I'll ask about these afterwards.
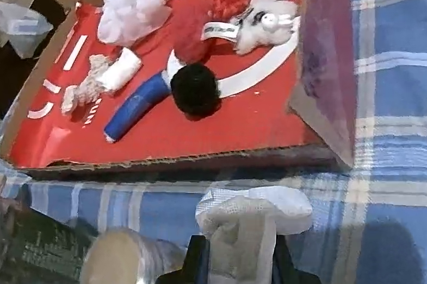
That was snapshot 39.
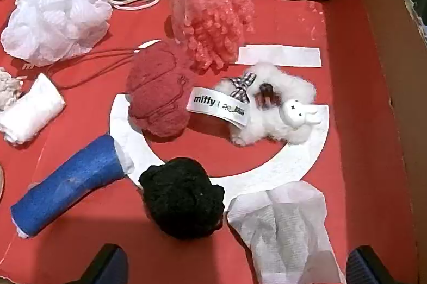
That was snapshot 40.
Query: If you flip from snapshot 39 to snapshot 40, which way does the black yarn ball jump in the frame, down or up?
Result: down
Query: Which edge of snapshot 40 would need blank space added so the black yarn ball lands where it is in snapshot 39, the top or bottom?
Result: bottom
